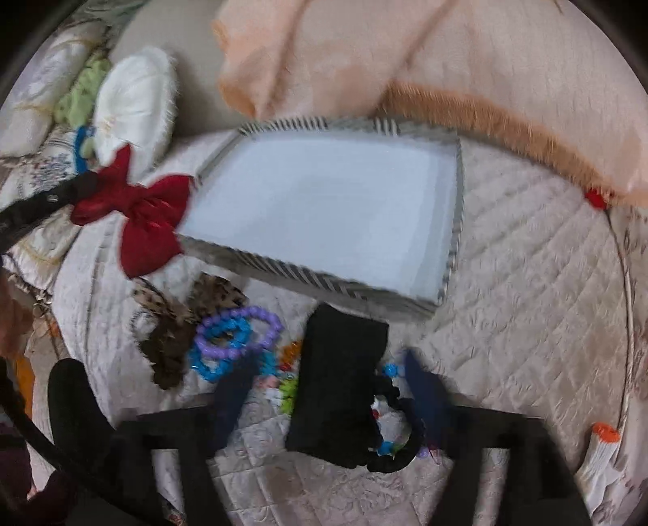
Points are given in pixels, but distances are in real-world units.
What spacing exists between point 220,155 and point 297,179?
0.146 m

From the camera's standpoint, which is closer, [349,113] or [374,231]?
[374,231]

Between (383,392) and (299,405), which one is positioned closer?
(299,405)

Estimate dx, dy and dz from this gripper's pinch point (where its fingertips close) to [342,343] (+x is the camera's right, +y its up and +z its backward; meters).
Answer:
(0.009, 0.002, -0.021)

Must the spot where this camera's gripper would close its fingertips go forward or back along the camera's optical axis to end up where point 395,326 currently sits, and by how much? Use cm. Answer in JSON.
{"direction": "forward", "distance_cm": 6.0}

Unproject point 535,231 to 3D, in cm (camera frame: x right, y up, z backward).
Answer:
(22.8, 6.1, -19.6)

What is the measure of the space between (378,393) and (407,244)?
13.3 centimetres

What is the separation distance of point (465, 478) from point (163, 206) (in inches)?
8.17

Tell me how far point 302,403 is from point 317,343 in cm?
3.9

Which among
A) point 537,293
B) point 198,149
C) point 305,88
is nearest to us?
point 537,293

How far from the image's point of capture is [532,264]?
182 millimetres

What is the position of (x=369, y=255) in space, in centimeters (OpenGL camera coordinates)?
(3.9, 2.9, -21.9)

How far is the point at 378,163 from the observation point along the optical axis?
0.895ft

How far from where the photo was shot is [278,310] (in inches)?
8.48

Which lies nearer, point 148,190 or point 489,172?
point 148,190

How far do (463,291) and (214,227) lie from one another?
28.1 cm

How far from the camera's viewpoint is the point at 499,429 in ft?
0.185

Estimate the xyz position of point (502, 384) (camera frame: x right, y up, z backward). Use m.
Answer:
(0.137, -0.075, -0.147)

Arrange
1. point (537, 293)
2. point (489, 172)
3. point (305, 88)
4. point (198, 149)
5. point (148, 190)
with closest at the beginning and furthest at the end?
point (148, 190), point (537, 293), point (489, 172), point (305, 88), point (198, 149)

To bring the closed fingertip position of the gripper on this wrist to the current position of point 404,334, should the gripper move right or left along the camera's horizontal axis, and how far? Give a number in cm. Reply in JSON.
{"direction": "right", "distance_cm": 6.0}

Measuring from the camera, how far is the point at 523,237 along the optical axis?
196 millimetres

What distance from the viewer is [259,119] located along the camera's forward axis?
385 millimetres

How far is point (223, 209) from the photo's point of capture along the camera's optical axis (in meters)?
0.293

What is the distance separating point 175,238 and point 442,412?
177 millimetres

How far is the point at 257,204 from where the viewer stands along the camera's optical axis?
28.1 cm

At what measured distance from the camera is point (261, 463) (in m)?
0.154

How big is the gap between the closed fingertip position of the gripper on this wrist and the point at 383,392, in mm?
59
